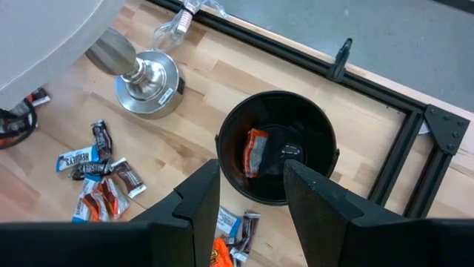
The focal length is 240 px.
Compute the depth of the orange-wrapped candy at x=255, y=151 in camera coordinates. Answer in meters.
0.405 meters.
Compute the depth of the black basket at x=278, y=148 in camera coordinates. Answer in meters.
0.415 meters.
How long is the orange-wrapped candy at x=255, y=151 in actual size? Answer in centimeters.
8.0 centimeters.
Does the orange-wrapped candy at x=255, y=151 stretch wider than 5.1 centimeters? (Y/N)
N.
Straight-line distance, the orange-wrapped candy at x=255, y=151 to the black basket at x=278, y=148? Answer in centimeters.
4.2 centimeters.
